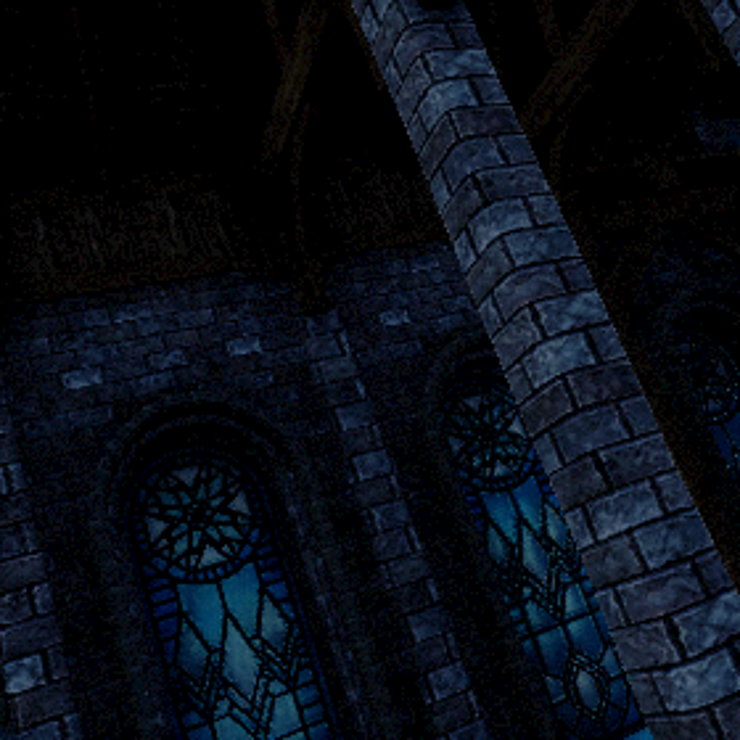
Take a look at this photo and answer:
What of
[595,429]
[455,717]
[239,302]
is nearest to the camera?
[595,429]

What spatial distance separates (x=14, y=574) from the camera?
21.2 feet

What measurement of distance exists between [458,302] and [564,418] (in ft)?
15.3

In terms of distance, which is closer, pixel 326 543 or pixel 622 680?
pixel 326 543

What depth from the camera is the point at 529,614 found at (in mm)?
8065

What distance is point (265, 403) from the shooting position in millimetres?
7679

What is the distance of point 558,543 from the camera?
27.7ft

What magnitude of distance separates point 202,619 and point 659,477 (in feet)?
14.6

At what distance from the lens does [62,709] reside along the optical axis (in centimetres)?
620

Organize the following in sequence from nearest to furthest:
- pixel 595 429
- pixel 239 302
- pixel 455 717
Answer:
1. pixel 595 429
2. pixel 455 717
3. pixel 239 302

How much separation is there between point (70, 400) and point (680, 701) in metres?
5.31

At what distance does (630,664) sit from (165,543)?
4433mm

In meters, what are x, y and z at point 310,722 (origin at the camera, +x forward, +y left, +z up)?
(7.10, 0.48, -2.94)

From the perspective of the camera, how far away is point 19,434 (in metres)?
6.93

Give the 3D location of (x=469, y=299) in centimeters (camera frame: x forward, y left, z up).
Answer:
(882, -105, 73)

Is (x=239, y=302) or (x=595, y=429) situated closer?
(x=595, y=429)

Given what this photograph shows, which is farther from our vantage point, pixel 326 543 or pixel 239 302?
pixel 239 302

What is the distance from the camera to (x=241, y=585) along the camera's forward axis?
7.38 meters

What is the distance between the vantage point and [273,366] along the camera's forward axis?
25.7 ft

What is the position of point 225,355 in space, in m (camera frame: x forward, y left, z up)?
(7.74, 1.30, 0.13)

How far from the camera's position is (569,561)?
8415mm

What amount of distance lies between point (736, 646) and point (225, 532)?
4.71 metres

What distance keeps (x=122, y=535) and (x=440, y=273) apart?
4.10 metres
